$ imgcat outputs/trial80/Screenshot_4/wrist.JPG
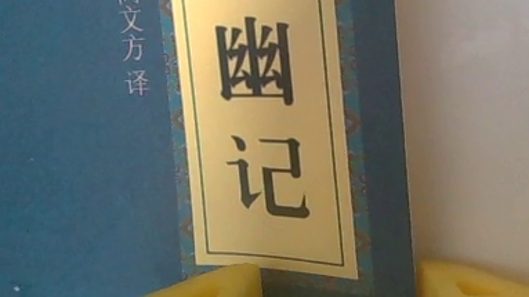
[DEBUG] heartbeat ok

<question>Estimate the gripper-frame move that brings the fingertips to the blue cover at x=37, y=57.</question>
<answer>5.8 centimetres left, 3.1 centimetres up, 2.8 centimetres forward</answer>
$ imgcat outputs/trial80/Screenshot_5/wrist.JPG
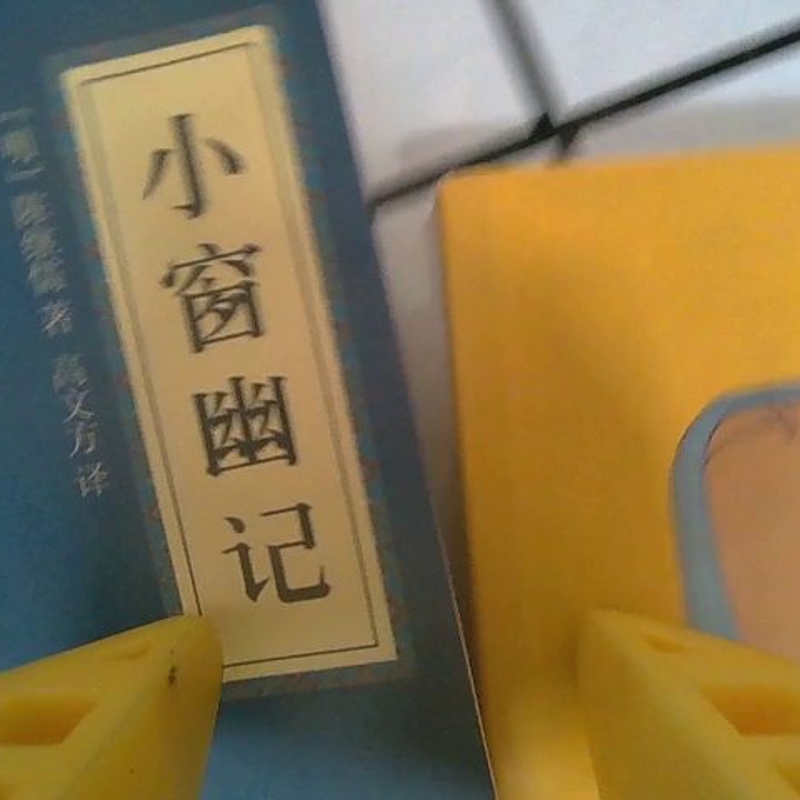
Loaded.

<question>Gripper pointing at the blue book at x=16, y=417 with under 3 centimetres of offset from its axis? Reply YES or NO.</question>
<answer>NO</answer>
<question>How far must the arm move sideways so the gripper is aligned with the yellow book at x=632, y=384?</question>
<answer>3.6 centimetres right</answer>
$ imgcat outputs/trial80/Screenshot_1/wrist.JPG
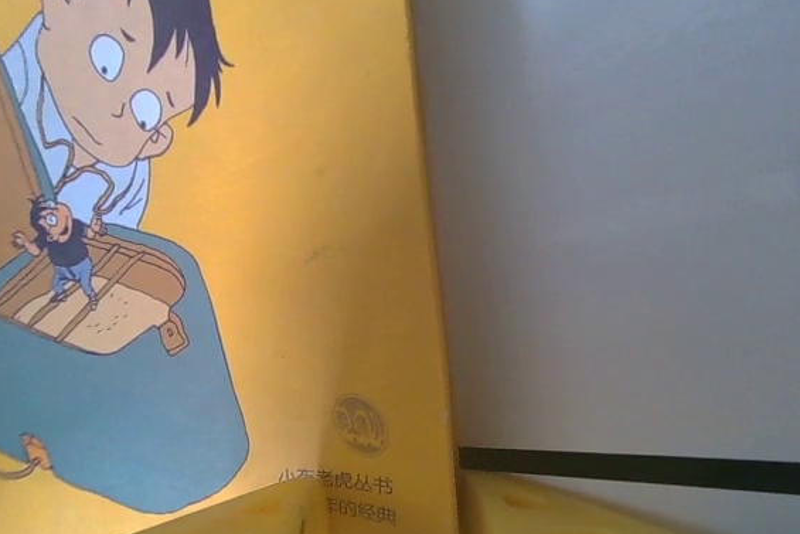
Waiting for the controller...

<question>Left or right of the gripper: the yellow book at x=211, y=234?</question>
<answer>Left</answer>
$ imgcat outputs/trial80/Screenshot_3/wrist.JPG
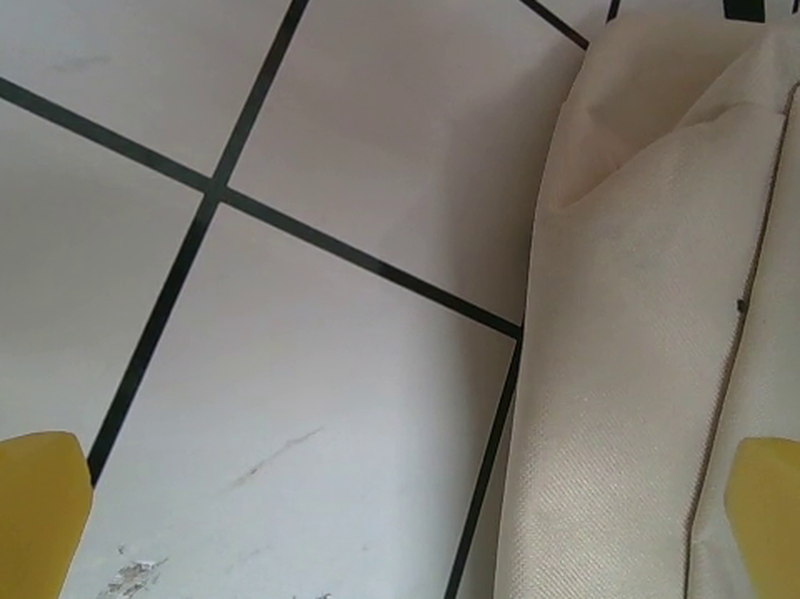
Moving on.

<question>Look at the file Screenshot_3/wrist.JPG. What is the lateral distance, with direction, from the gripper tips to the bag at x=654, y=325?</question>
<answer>5.5 centimetres right</answer>
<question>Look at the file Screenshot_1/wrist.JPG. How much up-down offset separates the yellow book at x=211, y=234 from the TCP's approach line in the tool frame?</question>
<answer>4.1 centimetres up</answer>
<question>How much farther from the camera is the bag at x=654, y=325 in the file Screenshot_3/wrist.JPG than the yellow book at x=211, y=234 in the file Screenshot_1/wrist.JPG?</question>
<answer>5.7 centimetres</answer>
